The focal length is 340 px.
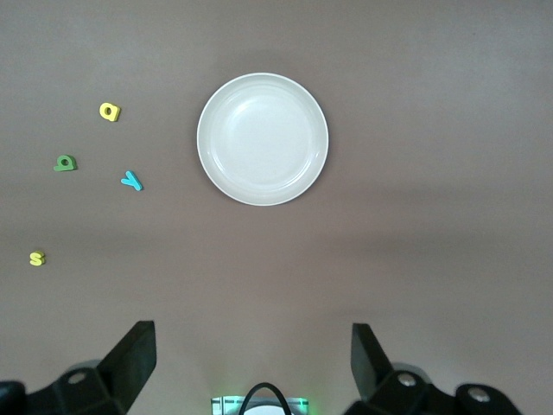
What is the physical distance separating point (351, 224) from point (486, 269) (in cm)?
25.8

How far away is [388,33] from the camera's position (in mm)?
485

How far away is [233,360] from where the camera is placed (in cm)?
64.1

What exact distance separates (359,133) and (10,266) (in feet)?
2.12

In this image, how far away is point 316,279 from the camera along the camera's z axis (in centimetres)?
59.2

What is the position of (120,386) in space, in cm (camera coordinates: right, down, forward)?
(-5.6, 6.3, 11.7)

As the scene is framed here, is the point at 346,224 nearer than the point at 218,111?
No

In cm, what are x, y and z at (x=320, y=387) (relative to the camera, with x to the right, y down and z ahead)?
(8.2, 35.4, 65.7)

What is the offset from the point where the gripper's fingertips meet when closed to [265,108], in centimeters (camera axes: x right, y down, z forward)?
(-0.9, -21.3, 34.6)

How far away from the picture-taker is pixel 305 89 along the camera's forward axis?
20.04 inches

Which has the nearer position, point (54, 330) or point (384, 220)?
point (384, 220)

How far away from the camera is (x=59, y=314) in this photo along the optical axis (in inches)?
24.19

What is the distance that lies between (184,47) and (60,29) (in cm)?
18.2

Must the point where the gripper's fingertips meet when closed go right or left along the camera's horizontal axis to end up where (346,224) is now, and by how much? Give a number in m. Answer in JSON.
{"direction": "right", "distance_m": 0.126}

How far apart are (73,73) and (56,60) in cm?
3.0

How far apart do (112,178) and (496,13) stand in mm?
633

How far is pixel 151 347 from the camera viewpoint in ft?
0.48

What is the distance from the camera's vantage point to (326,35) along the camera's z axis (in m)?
0.49

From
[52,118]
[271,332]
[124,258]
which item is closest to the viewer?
[52,118]

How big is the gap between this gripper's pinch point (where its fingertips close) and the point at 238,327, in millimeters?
488

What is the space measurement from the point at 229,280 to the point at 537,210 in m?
0.54

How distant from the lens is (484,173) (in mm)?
540

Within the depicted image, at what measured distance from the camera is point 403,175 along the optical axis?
0.54 metres

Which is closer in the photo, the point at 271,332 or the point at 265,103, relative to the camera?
the point at 265,103

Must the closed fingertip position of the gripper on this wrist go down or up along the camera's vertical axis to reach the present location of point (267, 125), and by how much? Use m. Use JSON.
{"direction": "up", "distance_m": 0.188}

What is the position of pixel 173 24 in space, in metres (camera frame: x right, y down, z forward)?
(-0.153, -0.268, 0.482)

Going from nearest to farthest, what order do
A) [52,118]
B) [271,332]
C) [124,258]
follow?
[52,118] < [124,258] < [271,332]
